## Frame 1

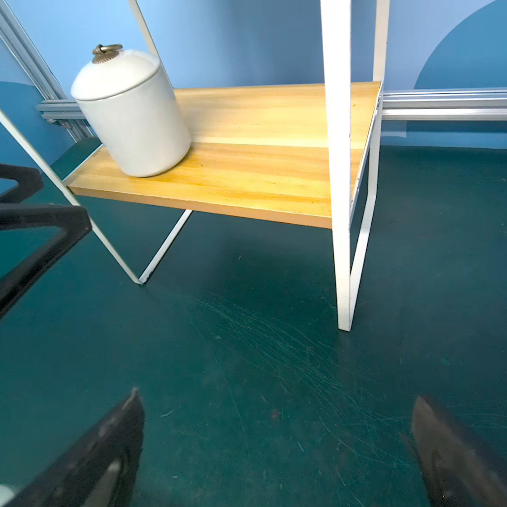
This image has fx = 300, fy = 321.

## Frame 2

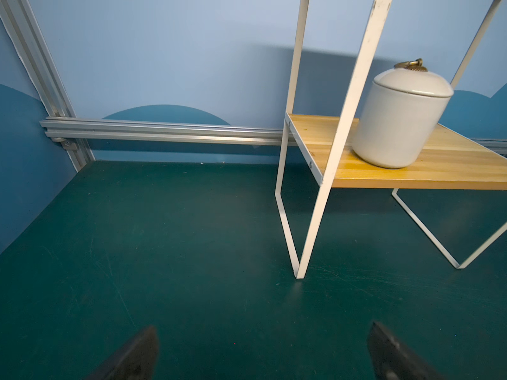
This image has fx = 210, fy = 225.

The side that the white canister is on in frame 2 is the right.
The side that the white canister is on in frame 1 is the left.
